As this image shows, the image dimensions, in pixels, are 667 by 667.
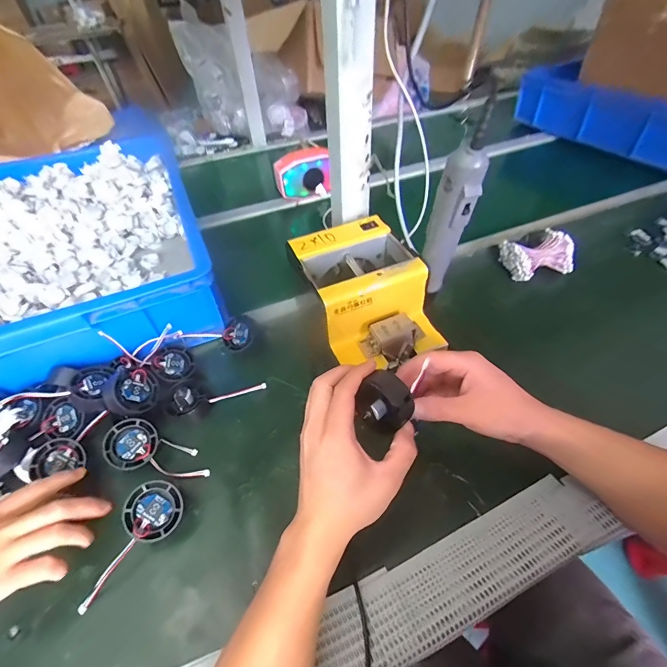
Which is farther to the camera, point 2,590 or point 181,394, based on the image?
point 181,394

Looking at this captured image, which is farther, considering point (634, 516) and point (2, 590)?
point (634, 516)

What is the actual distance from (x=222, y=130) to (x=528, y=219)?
1.09 m

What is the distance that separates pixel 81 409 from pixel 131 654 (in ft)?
0.83

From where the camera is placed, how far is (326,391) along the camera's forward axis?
307mm

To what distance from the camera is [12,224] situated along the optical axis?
0.64 m

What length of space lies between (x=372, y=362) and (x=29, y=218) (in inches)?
28.84

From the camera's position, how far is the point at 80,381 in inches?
16.63

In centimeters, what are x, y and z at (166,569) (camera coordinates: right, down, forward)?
(-15.6, 22.1, 33.7)

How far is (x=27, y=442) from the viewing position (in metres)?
0.42

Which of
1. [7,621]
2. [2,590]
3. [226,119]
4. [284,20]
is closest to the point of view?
[2,590]

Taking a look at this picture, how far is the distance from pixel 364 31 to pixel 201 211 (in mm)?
955

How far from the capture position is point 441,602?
12.06 inches

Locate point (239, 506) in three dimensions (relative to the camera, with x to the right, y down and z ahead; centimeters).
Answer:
(-9.7, 17.9, 37.2)

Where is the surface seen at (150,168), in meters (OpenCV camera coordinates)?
(-0.394, -0.356, 0.774)

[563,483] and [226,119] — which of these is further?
[226,119]

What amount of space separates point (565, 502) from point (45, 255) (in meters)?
0.86

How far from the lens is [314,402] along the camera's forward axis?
1.004 feet

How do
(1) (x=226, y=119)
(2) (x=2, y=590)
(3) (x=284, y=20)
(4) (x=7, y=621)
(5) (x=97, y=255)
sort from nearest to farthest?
(2) (x=2, y=590) → (4) (x=7, y=621) → (5) (x=97, y=255) → (3) (x=284, y=20) → (1) (x=226, y=119)

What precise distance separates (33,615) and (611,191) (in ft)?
4.59

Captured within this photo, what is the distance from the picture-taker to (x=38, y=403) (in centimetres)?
43.3

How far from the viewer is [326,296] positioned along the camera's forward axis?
365 millimetres

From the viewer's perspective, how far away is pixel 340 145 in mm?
411
